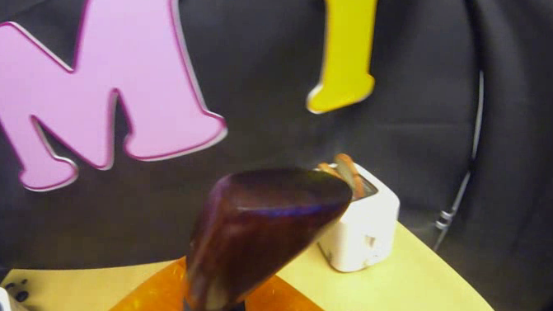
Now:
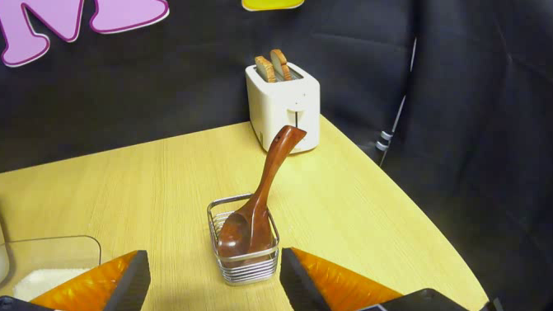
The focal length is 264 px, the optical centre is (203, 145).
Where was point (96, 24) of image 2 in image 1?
[133, 149]
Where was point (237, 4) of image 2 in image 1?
[302, 107]
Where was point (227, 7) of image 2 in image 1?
[291, 111]
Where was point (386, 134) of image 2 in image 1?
[446, 214]
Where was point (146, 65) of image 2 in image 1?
[198, 187]
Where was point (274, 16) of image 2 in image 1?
[340, 112]
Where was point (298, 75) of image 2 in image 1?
[372, 187]
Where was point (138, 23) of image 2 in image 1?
[187, 147]
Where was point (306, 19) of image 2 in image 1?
[372, 107]
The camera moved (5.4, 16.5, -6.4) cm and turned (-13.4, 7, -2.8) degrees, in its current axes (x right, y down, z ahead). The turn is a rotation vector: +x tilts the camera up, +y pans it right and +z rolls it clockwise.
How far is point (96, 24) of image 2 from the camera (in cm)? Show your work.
In image 1: (133, 149)
Lens distortion: too large to triangulate
Depth ≈ 41.7 cm
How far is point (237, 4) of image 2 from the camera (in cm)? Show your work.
In image 1: (302, 107)
Lens distortion: too large to triangulate
Depth ≈ 47.5 cm
